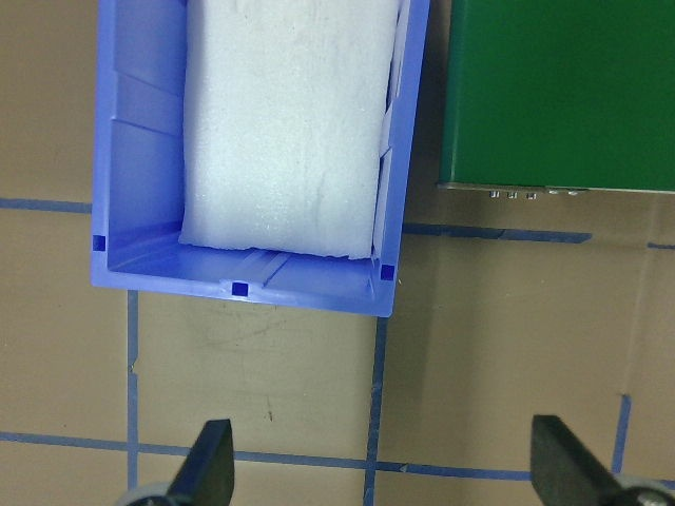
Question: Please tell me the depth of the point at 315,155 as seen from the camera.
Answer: About 41 cm

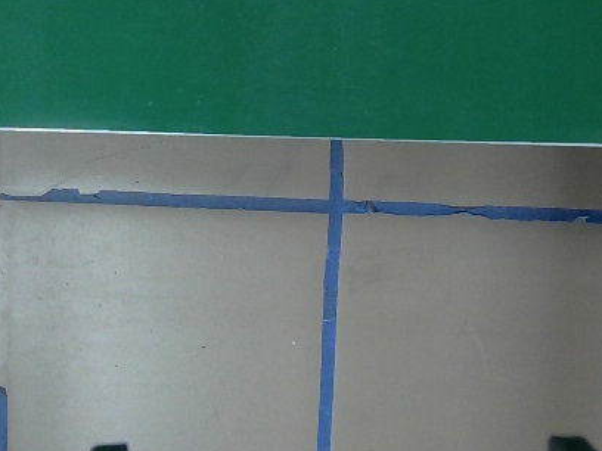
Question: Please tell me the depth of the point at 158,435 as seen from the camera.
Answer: About 52 cm

